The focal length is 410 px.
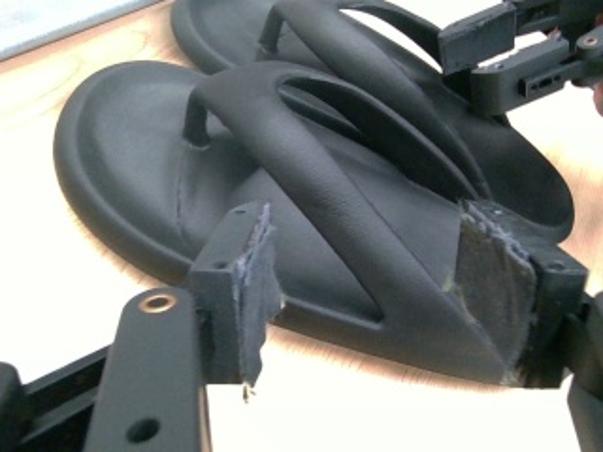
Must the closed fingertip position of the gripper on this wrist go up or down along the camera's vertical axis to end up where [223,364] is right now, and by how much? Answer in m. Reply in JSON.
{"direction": "down", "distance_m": 0.024}

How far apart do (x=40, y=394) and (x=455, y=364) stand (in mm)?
165

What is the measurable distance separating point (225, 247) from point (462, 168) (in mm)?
182

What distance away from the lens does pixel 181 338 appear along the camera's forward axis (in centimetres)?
6.3

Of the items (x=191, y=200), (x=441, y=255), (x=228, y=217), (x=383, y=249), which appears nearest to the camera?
(x=228, y=217)

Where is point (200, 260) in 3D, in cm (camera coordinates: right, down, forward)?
(-1.8, 0.6, 7.7)

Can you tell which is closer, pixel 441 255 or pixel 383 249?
pixel 383 249

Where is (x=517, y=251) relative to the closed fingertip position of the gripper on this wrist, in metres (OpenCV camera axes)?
(0.027, 0.003, -0.030)

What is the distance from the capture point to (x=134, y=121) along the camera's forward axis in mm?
198

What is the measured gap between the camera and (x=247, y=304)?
0.264ft

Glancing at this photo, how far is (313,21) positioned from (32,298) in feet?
0.594

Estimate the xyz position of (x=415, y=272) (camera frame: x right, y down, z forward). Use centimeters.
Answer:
(4.6, 1.9, 16.2)

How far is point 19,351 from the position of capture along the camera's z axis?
15.3cm

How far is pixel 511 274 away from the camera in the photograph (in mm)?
81

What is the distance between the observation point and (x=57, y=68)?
8.49 inches

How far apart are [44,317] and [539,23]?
0.881ft

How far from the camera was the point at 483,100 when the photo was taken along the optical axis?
18.2 cm

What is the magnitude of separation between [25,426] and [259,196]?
14.4 centimetres

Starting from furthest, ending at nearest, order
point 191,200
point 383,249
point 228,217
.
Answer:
point 191,200 → point 383,249 → point 228,217

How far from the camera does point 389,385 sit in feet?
0.626

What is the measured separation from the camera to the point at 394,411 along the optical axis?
186mm

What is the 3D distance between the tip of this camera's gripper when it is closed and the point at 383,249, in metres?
0.052

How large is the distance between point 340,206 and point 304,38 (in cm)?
11.1

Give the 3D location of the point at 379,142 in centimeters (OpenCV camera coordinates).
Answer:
(4.3, -4.6, 22.3)

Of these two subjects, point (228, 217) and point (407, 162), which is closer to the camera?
point (228, 217)

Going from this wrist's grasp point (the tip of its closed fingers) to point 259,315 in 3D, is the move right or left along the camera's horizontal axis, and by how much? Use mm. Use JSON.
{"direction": "left", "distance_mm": 26}
